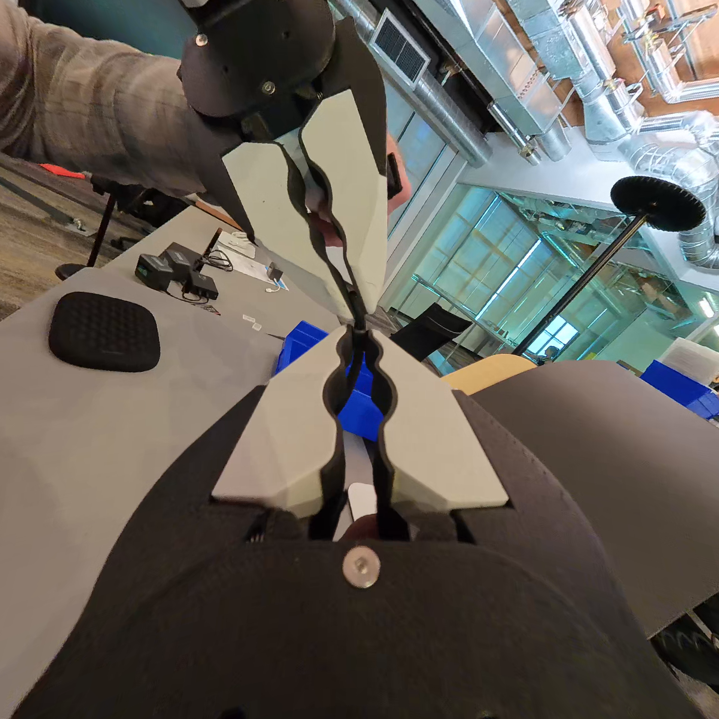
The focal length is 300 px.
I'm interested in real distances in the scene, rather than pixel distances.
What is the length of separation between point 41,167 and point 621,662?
13.092ft

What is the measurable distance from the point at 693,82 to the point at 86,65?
3.67 meters

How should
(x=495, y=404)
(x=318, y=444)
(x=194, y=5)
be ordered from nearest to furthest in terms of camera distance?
(x=318, y=444) → (x=194, y=5) → (x=495, y=404)

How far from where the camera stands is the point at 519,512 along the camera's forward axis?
0.203 ft

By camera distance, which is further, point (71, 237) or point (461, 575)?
point (71, 237)

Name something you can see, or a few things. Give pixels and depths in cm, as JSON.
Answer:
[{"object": "table", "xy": [97, 428], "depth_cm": 35.2}]

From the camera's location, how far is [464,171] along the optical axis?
4815 mm

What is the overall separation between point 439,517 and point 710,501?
47.0 centimetres

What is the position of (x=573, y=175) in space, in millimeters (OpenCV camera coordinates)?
(2258, -1938, 3177)

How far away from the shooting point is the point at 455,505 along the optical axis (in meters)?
0.06

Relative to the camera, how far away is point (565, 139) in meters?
3.22

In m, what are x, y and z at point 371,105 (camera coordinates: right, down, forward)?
(0.005, -0.105, 0.125)

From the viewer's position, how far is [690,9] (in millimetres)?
2129

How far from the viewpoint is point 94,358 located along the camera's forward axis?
0.41 metres

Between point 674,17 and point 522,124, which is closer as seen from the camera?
point 674,17

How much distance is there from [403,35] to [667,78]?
8.574 ft

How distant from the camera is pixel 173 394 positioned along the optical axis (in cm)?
45.5

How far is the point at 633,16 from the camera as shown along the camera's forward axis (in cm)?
194.6
